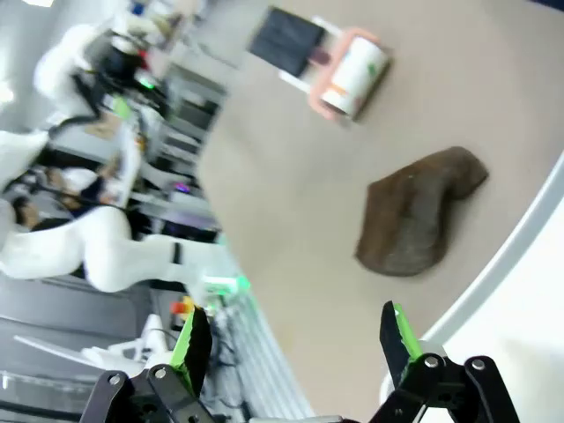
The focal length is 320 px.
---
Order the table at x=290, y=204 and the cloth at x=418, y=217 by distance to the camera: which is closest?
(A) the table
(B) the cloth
B
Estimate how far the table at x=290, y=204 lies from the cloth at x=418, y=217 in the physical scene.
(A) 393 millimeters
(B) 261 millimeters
B
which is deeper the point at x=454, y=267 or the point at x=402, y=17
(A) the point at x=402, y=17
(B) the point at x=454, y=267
A
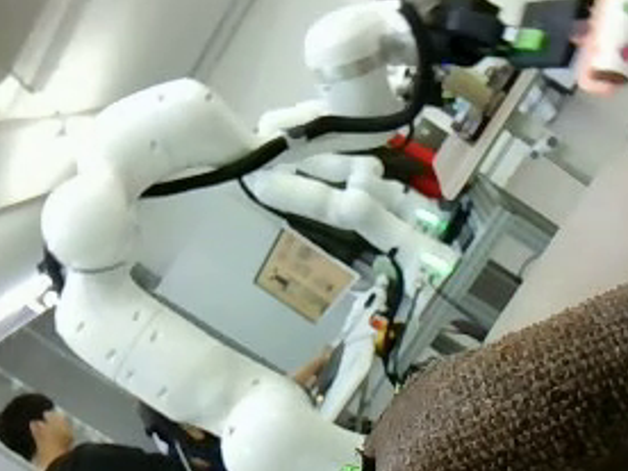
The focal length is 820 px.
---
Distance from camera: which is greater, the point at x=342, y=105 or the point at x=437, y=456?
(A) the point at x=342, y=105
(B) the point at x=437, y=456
A
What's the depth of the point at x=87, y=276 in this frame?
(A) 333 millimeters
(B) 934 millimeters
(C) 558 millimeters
B
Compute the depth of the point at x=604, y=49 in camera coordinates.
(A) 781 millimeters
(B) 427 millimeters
A
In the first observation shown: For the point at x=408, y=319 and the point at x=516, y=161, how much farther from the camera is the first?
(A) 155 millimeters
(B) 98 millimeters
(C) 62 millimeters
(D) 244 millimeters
C
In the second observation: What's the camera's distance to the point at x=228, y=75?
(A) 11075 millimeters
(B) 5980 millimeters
B
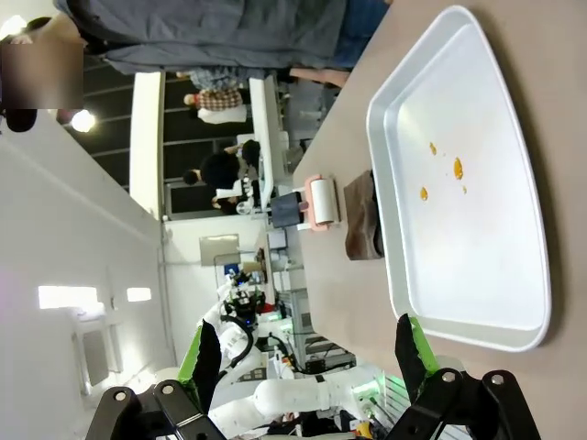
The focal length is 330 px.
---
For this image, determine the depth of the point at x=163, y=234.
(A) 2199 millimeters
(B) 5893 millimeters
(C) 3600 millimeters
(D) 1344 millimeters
B
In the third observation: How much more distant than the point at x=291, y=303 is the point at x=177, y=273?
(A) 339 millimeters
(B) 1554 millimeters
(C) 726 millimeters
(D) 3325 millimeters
D
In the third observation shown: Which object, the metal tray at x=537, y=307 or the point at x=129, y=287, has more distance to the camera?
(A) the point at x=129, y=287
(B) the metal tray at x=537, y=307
A
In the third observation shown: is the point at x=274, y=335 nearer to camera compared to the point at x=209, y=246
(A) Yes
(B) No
A
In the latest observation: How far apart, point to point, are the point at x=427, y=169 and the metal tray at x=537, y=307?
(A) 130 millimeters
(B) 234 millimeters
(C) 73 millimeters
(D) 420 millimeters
B
